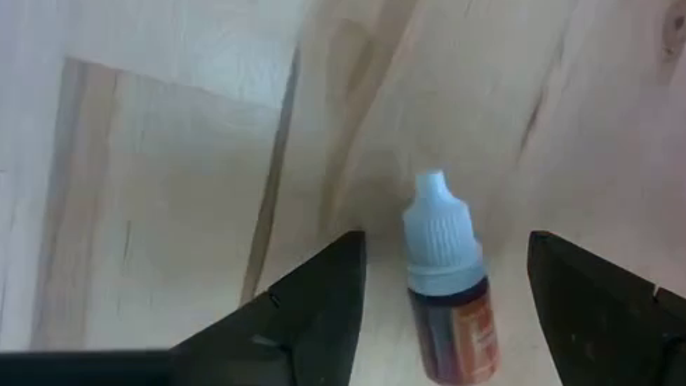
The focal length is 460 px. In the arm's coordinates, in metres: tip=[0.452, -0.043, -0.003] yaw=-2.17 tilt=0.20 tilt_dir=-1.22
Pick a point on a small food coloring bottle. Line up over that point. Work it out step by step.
Small food coloring bottle: pixel (445, 296)
Where the gripper would land: (457, 259)
Gap right in the picture ≈ -0.006 m
Gap up in the picture ≈ -0.003 m
Picture right, in the arm's axes = (cos(yaw), sin(yaw)) = (cos(-2.17), sin(-2.17)) = (-0.564, -0.826)
Picture up, in the arm's axes = (-sin(yaw), cos(yaw)) = (0.826, -0.564)
Move = gap right · picture right + gap up · picture up = -0.006 · (-0.564, -0.826) + (-0.003) · (0.826, -0.564) = (0.001, 0.007) m
Goal = tip + move = (0.452, -0.043) + (0.001, 0.007) = (0.453, -0.036) m
Length of the move = √(0.001² + 0.007²) = 0.007 m
Lined up before the move (within 0.02 m)? 0.007 < 0.02, so yes
